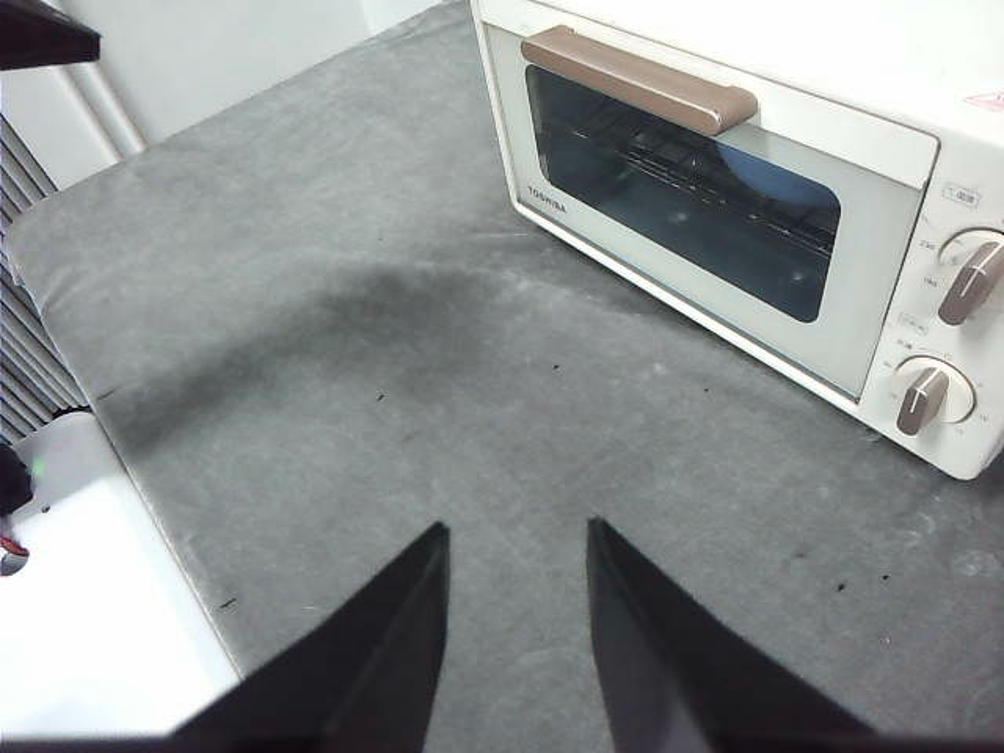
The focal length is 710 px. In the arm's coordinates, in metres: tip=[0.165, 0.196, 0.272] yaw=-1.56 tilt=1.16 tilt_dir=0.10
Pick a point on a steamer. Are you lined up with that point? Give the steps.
Steamer: pixel (877, 96)
Where the gripper would land if lowered straight down: below the image
Gap right in the image ≈ 0.133 m
Gap up in the image ≈ 0.203 m
Image right, in the arm's axes = (cos(yaw), sin(yaw)) = (cos(-1.56), sin(-1.56)) = (0.011, -1.000)
Image up, in the arm's axes = (-sin(yaw), cos(yaw)) = (1.000, 0.011)
Move = gap right × image right + gap up × image up = 0.133 × (0.011, -1.000) + 0.203 × (1.000, 0.011) = (0.204, -0.131) m
New position = tip + move = (0.165, 0.196) + (0.204, -0.131) = (0.369, 0.065) m
Distance to move = √(0.204² + (-0.131)²) = 0.242 m
Lined up (within 0.02 m)? 0.242 ≥ 0.02, so no
